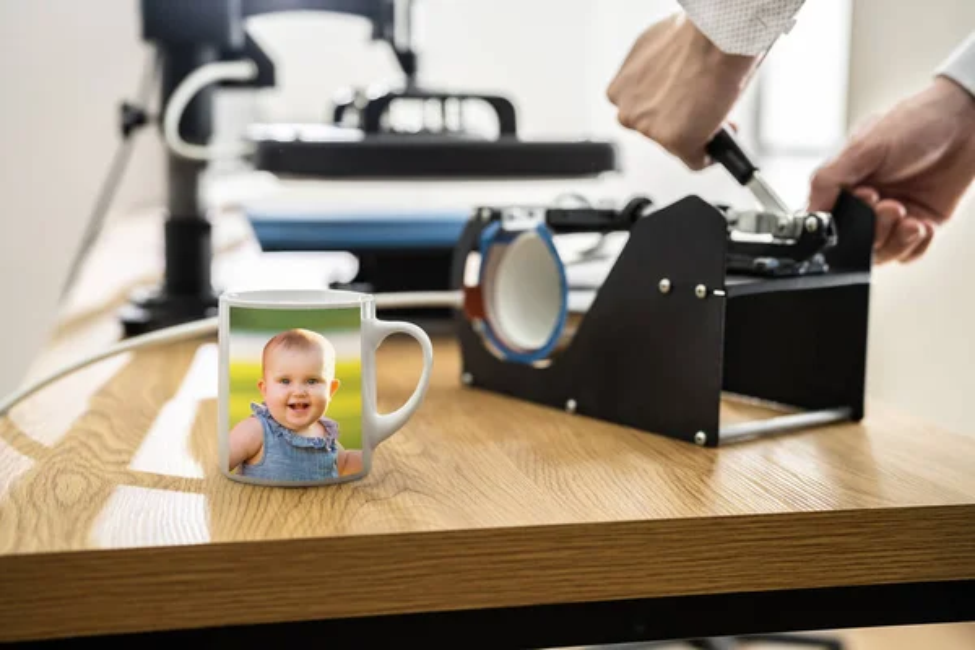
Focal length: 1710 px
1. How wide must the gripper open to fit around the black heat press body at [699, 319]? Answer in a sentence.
From the image, the width of the black heat press body at [699, 319] is estimated at 7.5 inches.
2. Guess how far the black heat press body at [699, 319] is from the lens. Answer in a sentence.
The black heat press body at [699, 319] is at a depth of 40.0 inches.
